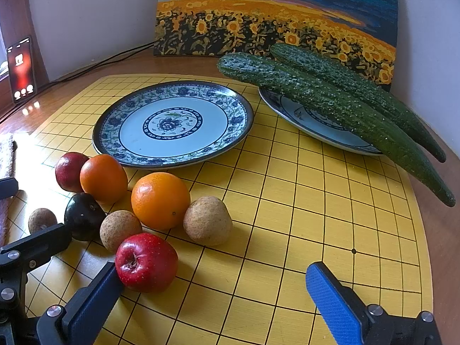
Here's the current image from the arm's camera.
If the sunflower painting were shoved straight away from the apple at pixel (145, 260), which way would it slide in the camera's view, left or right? right
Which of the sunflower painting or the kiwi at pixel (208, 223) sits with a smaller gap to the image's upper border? the sunflower painting
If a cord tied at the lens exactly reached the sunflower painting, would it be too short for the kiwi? no
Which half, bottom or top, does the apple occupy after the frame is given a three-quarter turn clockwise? bottom
